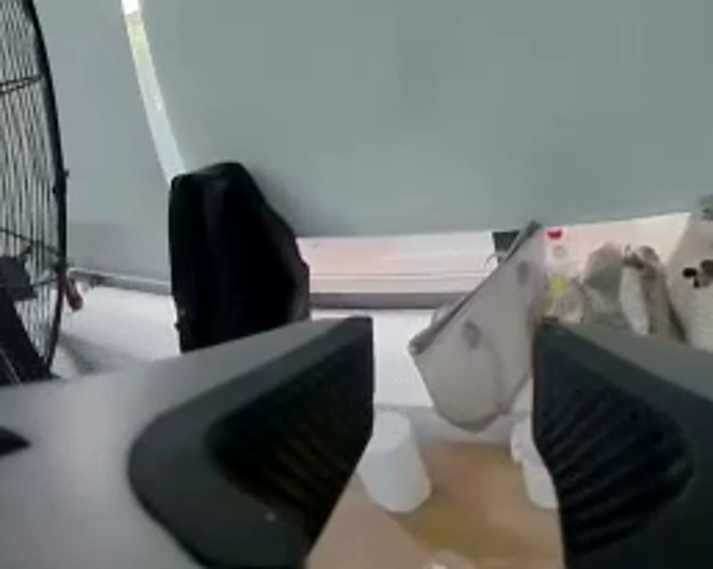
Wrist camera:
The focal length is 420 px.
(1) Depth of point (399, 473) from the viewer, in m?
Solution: 0.539 m
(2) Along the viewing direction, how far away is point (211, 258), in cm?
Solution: 87.5 cm
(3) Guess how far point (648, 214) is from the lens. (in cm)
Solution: 64.1 cm
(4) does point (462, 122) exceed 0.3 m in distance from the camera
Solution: yes
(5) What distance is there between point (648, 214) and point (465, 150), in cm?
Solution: 36.3 cm
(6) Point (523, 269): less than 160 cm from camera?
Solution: yes
